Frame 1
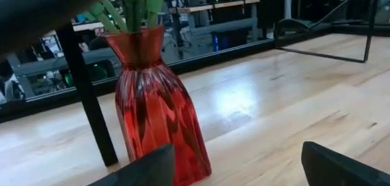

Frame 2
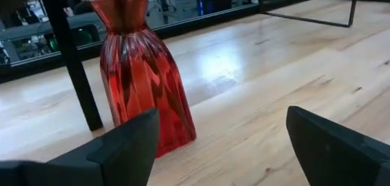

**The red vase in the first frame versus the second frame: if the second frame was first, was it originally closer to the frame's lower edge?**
no

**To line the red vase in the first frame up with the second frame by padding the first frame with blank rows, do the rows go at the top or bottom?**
bottom

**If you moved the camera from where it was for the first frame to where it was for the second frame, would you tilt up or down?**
down

